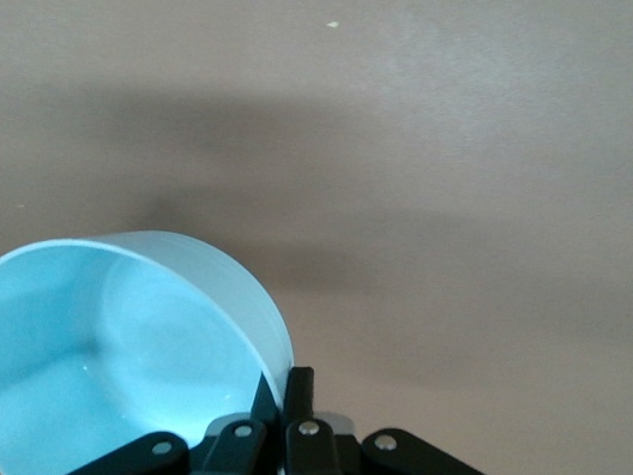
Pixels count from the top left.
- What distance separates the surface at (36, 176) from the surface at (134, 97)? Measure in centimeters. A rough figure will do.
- 8cm
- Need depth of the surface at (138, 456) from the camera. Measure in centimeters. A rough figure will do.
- 11cm
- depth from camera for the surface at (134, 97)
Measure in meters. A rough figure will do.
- 0.27m
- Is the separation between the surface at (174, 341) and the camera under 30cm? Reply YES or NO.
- YES
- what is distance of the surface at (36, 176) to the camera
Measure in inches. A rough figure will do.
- 11in
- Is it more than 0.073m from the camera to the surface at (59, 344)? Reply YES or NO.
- YES
